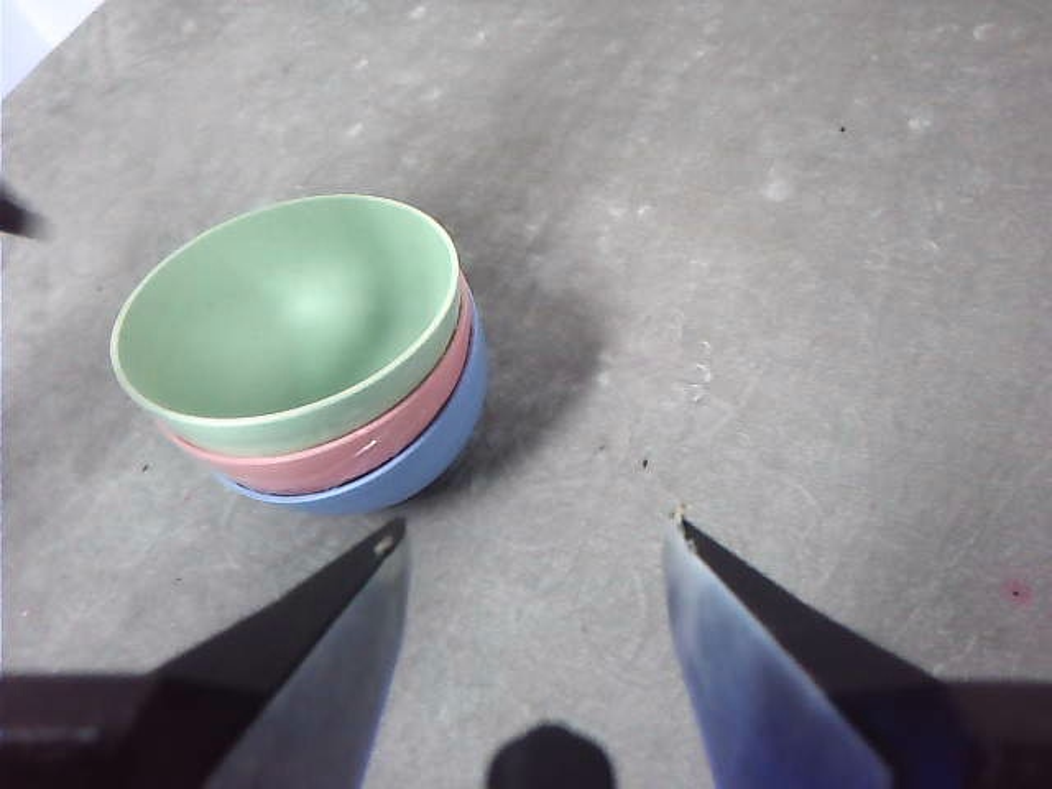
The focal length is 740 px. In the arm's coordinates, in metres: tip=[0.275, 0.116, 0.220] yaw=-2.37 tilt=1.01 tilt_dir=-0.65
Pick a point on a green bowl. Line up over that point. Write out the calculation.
Green bowl: pixel (304, 313)
Where the gripper would land: (648, 752)
Gap right in the picture ≈ -0.163 m
Gap up in the picture ≈ 0.208 m
Picture right, in the arm's axes = (cos(yaw), sin(yaw)) = (cos(-2.37), sin(-2.37)) = (-0.717, -0.697)
Picture up, in the arm's axes = (-sin(yaw), cos(yaw)) = (0.697, -0.717)
Move = gap right × picture right + gap up × picture up = -0.163 × (-0.717, -0.697) + 0.208 × (0.697, -0.717) = (0.262, -0.036) m
Target = tip + move = (0.275, 0.116) + (0.262, -0.036) = (0.537, 0.080) m
Distance to move = √(0.262² + (-0.036)²) = 0.264 m
Already lined up (within 0.02 m)? 0.264 ≥ 0.02, so no
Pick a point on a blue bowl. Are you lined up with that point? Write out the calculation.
Blue bowl: pixel (433, 452)
Where the gripper would land: (648, 752)
Gap right in the picture ≈ -0.080 m
Gap up in the picture ≈ 0.111 m
Picture right, in the arm's axes = (cos(yaw), sin(yaw)) = (cos(-2.37), sin(-2.37)) = (-0.717, -0.697)
Picture up, in the arm's axes = (-sin(yaw), cos(yaw)) = (0.697, -0.717)
Move = gap right × picture right + gap up × picture up = -0.080 × (-0.717, -0.697) + 0.111 × (0.697, -0.717) = (0.135, -0.024) m
Target = tip + move = (0.275, 0.116) + (0.135, -0.024) = (0.410, 0.092) m
Distance to move = √(0.135² + (-0.024)²) = 0.137 m
Lined up (within 0.02 m)? 0.137 ≥ 0.02, so no
